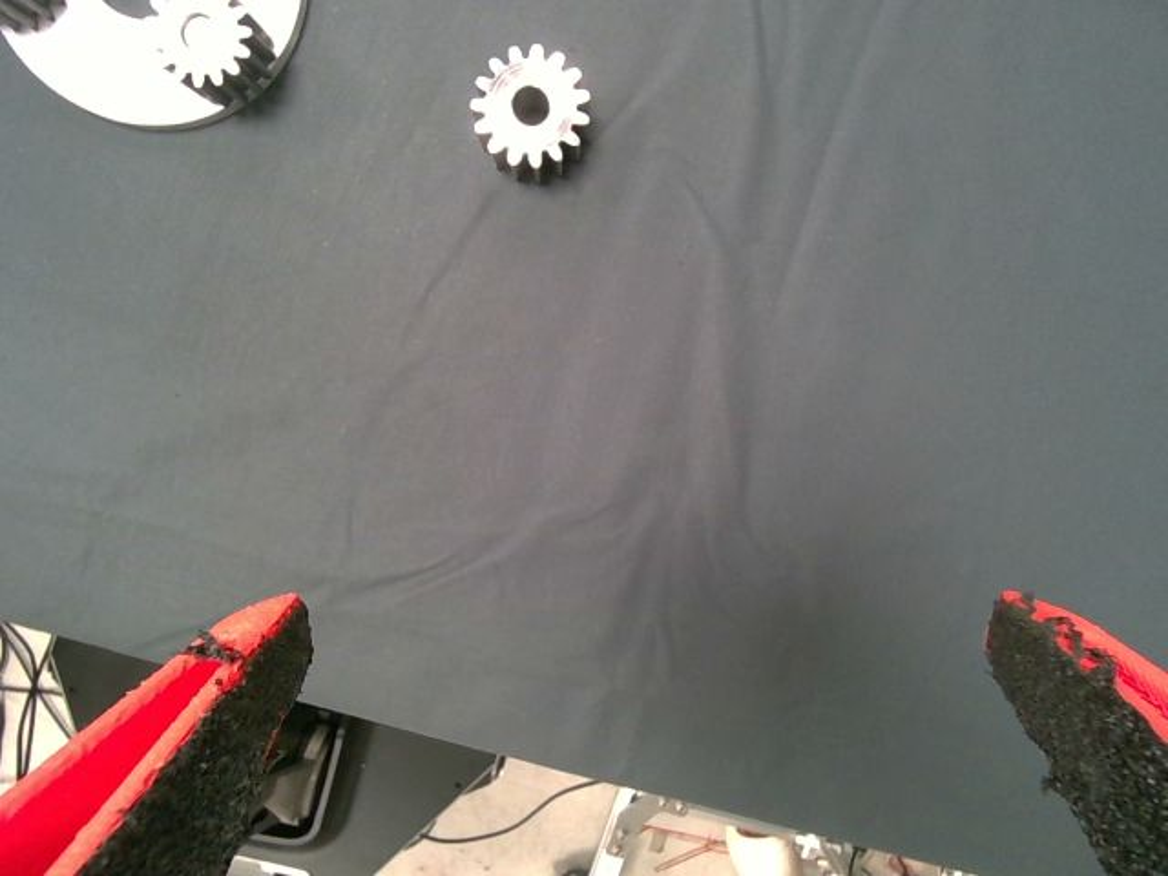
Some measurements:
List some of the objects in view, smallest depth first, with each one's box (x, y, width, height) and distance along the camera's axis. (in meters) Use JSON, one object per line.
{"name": "silver metal gear", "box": [151, 0, 125, 106], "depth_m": 0.294}
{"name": "silver metal gear", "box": [469, 44, 122, 138], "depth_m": 0.311}
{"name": "round metal plate", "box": [2, 0, 306, 130], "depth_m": 0.313}

